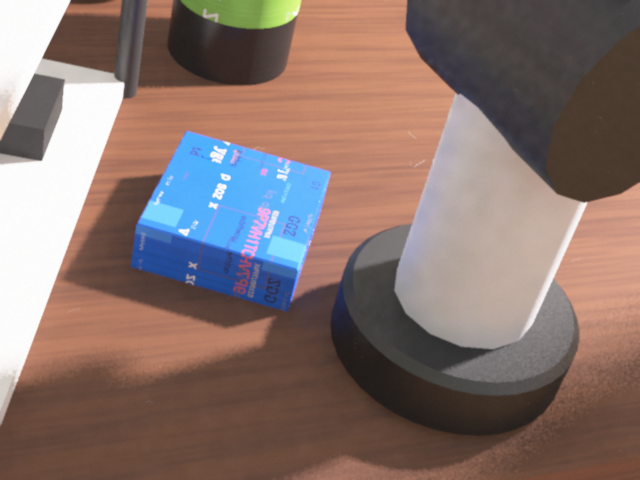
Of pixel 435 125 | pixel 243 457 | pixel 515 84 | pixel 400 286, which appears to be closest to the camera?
pixel 515 84

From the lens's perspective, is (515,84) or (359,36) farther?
(359,36)

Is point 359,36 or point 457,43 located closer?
point 457,43

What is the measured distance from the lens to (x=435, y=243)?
49.1 centimetres

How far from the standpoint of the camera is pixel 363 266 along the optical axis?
538 mm

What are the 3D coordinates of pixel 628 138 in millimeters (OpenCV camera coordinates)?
(115, -38, 429)

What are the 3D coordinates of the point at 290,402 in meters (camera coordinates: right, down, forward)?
(-0.013, 0.072, 0.512)

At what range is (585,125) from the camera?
40.9cm

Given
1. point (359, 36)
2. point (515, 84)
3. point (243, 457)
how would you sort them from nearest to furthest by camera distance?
point (515, 84) → point (243, 457) → point (359, 36)

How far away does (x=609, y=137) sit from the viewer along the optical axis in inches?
16.60

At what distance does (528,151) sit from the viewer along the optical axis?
0.42 meters

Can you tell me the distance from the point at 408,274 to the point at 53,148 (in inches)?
8.10

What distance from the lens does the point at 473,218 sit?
470 millimetres

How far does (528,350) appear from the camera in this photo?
51.7 centimetres

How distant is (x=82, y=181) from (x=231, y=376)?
0.14m

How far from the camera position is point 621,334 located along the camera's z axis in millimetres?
593

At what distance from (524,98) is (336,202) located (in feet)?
0.76

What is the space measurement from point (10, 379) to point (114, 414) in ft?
0.15

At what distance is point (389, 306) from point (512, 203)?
8.8 centimetres

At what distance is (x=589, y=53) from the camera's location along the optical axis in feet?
1.28

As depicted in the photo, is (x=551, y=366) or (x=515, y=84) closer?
(x=515, y=84)

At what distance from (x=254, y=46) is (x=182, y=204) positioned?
0.16m

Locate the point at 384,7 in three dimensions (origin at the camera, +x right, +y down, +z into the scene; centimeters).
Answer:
(4.5, -16.3, 81.0)
